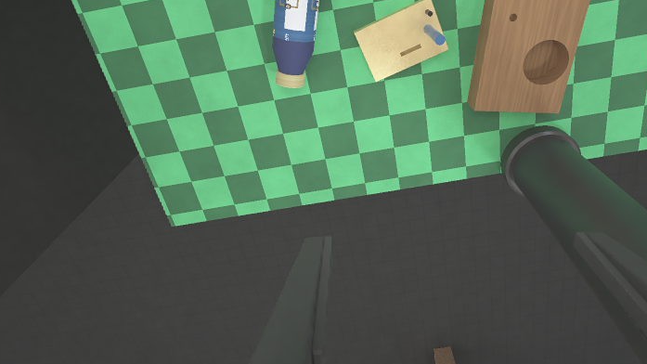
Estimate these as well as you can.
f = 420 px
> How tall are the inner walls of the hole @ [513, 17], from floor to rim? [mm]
6 millimetres
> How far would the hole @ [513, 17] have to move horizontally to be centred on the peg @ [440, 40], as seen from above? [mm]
81 millimetres
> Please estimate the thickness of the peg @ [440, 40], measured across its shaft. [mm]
10 millimetres
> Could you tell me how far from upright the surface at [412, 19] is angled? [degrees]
90°
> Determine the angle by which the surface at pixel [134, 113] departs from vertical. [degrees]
90°
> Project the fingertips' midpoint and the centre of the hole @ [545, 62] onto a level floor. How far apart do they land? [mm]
188 millimetres
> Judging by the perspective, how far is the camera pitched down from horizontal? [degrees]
60°
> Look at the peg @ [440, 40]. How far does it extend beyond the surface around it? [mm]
57 millimetres
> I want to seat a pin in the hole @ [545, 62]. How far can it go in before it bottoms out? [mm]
25 millimetres
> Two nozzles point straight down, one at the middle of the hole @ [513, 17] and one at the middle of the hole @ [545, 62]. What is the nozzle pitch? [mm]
62 millimetres
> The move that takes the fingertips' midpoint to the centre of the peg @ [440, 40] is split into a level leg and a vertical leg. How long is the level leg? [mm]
63 millimetres
